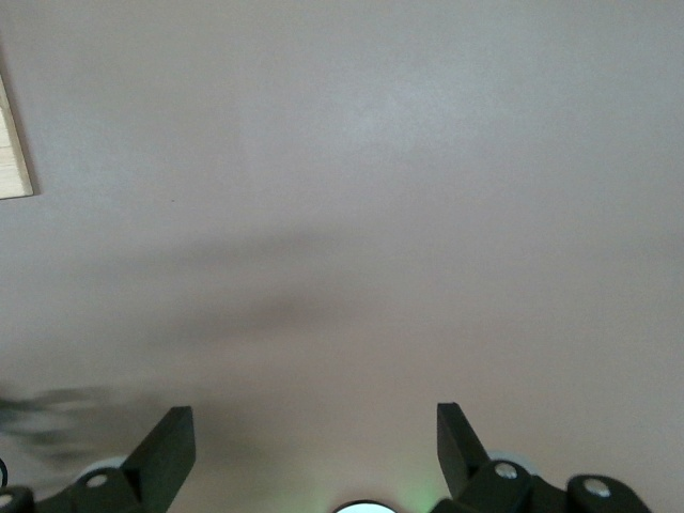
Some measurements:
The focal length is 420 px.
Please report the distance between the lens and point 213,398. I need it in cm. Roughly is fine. Its depth is about 63 cm.
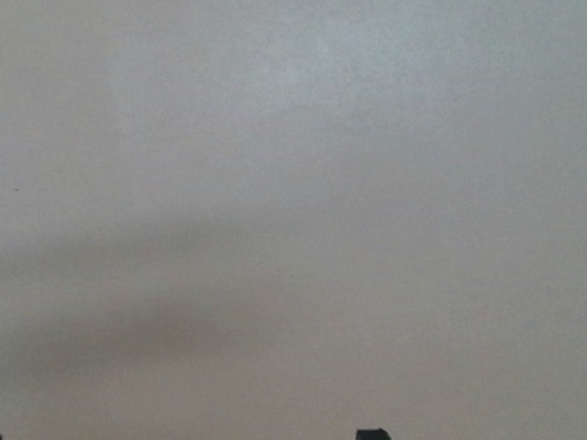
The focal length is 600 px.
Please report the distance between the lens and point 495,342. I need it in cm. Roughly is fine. Its depth is about 62 cm.
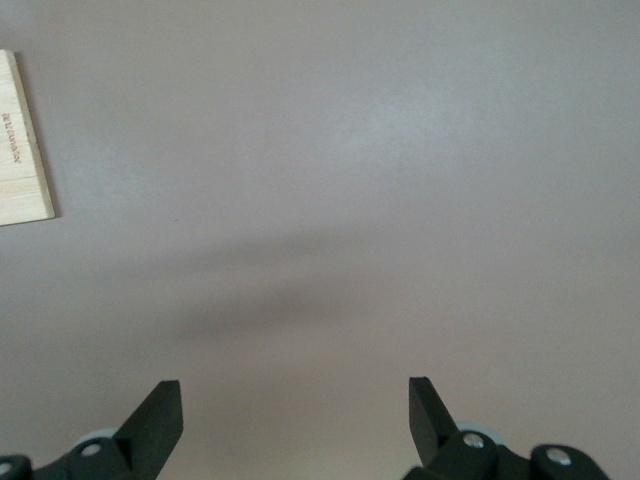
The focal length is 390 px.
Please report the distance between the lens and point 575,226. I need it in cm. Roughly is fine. Its depth is about 55 cm.
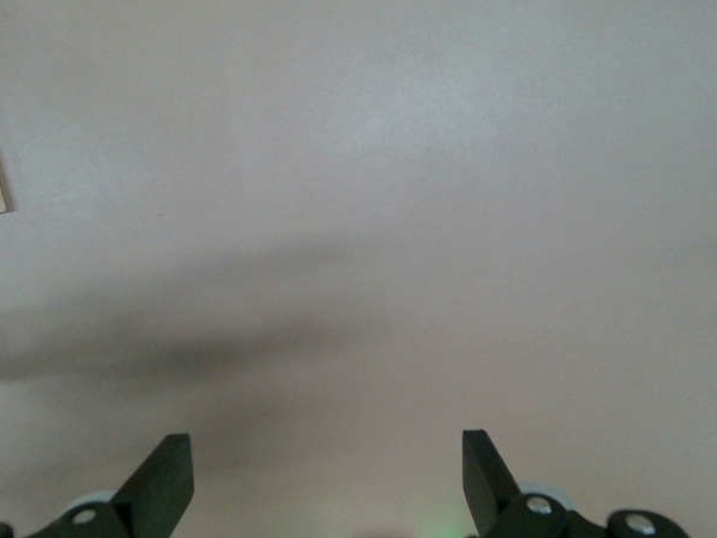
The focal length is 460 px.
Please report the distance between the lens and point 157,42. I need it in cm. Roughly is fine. Its depth is about 53 cm.
